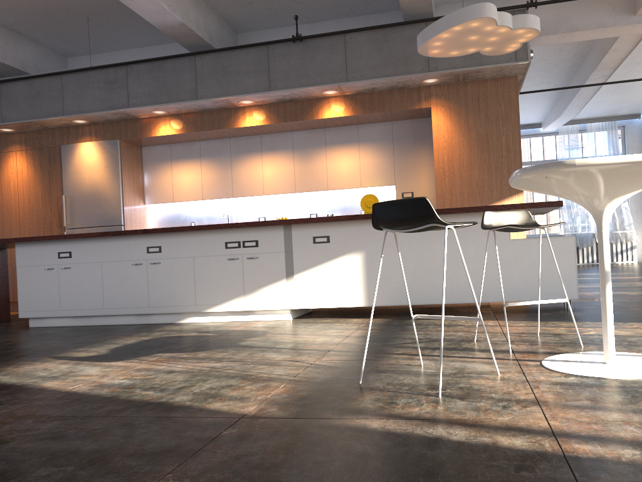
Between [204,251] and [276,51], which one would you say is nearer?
[204,251]

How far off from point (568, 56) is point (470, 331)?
7909mm

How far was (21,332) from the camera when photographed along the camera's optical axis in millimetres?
5533

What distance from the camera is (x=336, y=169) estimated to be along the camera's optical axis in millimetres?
7948

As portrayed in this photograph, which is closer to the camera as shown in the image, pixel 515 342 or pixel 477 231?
pixel 515 342

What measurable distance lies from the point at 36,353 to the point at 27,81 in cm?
537

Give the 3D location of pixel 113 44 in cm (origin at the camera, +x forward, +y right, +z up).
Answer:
(842, -351, 316)

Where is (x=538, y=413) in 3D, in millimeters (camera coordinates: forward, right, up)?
(1964, 685, -566)

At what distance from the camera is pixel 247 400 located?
2366 millimetres

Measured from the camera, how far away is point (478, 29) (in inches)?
206

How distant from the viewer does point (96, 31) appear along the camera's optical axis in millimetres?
7920

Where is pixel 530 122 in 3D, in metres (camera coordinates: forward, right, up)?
(15.18, 5.08, 3.58)

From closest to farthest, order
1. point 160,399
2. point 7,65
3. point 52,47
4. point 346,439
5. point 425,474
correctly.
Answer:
point 425,474 < point 346,439 < point 160,399 < point 7,65 < point 52,47

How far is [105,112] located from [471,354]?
6.43 m

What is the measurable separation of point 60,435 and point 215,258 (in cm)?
354

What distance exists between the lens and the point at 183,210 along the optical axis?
870 cm

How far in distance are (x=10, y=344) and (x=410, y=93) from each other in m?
5.26

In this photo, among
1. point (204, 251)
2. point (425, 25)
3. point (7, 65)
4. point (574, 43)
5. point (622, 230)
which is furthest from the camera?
point (622, 230)

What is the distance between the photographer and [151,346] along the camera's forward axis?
408 centimetres

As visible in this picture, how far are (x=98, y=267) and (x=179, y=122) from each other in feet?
9.53

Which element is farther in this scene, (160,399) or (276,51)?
(276,51)

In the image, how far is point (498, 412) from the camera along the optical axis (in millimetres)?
1997

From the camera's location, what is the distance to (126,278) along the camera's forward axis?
568 cm
